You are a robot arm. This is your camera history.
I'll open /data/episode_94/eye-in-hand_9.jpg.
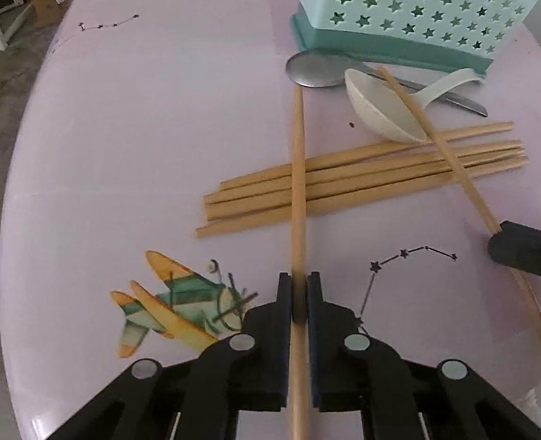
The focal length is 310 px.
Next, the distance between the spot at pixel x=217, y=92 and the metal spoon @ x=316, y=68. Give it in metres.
0.069 m
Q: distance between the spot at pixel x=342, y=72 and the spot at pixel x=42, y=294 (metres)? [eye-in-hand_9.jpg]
0.226 m
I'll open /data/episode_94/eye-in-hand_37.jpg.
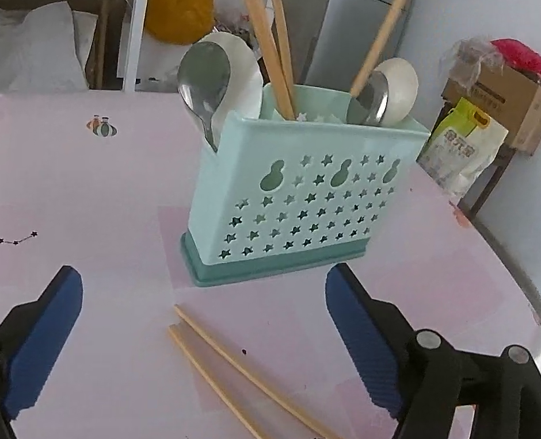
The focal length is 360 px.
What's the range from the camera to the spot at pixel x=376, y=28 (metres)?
1.740 m
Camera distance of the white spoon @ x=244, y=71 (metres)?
0.221 m
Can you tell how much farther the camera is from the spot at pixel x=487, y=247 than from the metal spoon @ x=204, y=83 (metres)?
0.249 m
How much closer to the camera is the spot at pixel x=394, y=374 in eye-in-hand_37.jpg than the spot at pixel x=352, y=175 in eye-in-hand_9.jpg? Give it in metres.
0.093 m
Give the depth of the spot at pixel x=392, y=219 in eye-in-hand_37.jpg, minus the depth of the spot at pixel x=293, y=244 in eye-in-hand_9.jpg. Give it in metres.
0.285 m
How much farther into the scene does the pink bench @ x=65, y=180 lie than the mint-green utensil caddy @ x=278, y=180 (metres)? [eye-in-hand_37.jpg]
0.075 m
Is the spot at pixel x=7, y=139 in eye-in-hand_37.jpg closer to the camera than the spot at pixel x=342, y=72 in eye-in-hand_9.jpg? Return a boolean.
false
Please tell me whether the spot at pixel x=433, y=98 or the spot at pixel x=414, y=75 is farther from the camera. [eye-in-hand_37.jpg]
the spot at pixel x=433, y=98
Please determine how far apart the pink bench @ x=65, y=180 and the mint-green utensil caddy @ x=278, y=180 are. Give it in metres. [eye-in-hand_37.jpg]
0.216 m
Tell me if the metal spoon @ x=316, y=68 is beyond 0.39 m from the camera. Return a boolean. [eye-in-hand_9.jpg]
false
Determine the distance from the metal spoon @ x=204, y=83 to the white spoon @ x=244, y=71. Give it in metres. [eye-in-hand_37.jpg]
0.035 m
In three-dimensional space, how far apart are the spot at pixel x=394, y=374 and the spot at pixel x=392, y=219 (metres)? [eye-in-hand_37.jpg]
0.375 m
